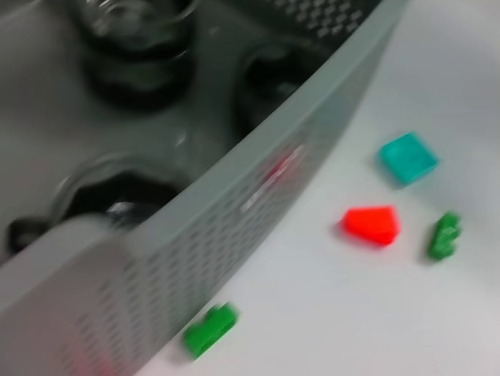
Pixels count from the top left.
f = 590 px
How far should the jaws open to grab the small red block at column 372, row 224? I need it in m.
It measures about 0.02 meters.
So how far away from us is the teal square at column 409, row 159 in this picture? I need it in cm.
It's about 42 centimeters away.
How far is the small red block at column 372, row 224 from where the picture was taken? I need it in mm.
Close to 376 millimeters.
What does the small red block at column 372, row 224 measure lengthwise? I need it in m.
0.04 meters.
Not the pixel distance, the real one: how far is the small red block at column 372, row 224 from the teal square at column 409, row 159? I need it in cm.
About 7 centimeters apart.
